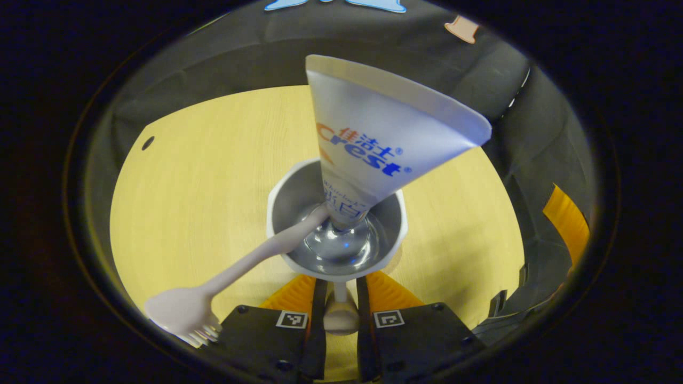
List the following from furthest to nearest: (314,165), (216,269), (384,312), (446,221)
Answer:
(446,221), (216,269), (314,165), (384,312)

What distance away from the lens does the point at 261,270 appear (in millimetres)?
209

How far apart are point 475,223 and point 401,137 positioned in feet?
1.420

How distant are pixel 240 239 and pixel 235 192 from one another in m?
0.090

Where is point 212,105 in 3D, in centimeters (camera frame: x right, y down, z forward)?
(-39.7, -32.3, 33.4)

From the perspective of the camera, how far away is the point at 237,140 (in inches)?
11.58

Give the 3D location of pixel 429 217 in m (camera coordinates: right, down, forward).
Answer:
(0.173, 0.043, 0.303)

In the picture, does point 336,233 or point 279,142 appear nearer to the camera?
point 336,233

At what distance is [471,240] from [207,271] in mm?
525

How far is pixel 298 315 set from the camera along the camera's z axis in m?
0.067

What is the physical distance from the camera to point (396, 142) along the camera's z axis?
0.135ft

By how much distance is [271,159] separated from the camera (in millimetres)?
288

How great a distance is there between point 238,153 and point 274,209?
25.8 centimetres

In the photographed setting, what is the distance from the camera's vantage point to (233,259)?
20.6 centimetres

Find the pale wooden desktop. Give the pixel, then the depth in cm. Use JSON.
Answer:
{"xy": [197, 175], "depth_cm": 24.5}

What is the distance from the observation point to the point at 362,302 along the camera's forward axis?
8.7cm

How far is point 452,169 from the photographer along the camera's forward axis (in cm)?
37.7

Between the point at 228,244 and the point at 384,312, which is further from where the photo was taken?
the point at 228,244
